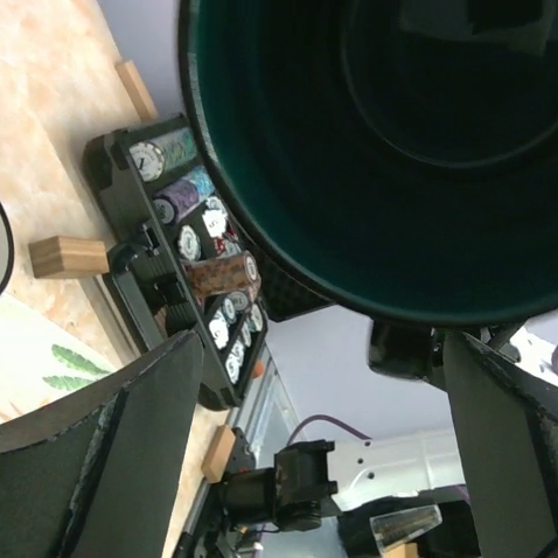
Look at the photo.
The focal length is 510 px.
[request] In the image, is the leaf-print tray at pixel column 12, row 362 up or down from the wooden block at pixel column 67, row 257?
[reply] Down.
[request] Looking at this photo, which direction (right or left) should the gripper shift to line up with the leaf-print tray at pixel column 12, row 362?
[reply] Left.
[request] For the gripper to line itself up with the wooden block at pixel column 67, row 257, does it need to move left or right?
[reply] Left.
